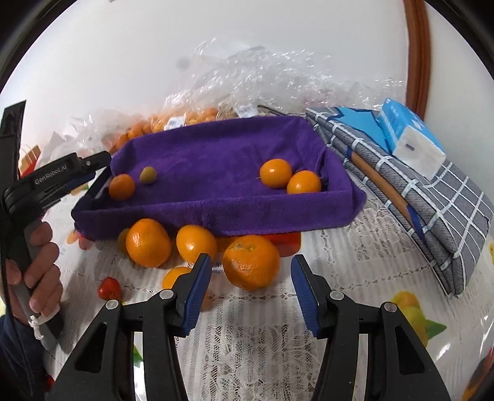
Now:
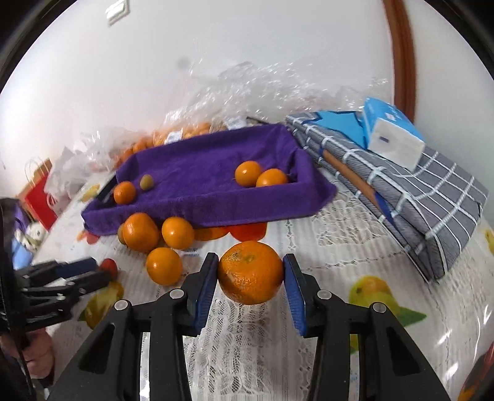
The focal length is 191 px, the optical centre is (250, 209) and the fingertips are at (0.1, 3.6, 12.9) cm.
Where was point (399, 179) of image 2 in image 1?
[426, 192]
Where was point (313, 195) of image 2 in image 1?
[349, 204]
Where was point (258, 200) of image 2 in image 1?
[294, 208]
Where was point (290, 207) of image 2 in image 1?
[325, 216]
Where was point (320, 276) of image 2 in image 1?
[360, 293]
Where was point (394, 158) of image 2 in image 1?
[416, 166]
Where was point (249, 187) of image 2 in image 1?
[279, 189]
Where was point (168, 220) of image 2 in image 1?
[185, 229]
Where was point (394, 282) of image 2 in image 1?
[422, 296]
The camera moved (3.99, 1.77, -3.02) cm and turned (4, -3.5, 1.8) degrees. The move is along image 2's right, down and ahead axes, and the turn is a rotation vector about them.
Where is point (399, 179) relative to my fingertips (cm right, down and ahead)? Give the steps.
In image 1: (426, 192)
Lens distortion: too large to triangulate
Depth by eye ~ 16.6 cm
Right of the camera ~ 16.9 cm
Down from the camera ~ -3.5 cm
Offset = (right, down, depth) - fingertips = (16.9, -3.5, 16.6) - (0.1, 3.6, 12.9) = (16.8, -7.1, 3.7) cm
If I closed now, would that point be between the fingertips? no
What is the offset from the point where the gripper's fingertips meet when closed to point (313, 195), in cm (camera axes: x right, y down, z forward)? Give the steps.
In image 1: (349, 204)
Lens distortion: too large to triangulate
Depth by eye ~ 18.3 cm
Right of the camera ~ 6.3 cm
Down from the camera ~ -1.4 cm
Offset = (right, down, depth) - fingertips = (6.3, -1.4, 18.3) - (0.1, 3.6, 12.9) = (6.2, -5.0, 5.4) cm
If I closed now, would that point be between the fingertips? no
